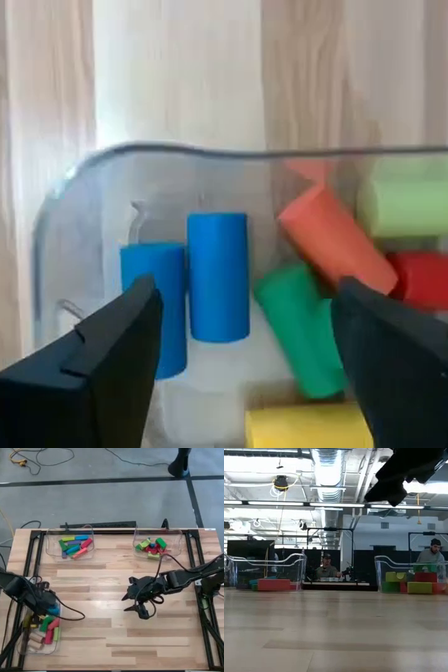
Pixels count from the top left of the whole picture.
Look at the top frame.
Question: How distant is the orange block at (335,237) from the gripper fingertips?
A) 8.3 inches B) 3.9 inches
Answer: B)

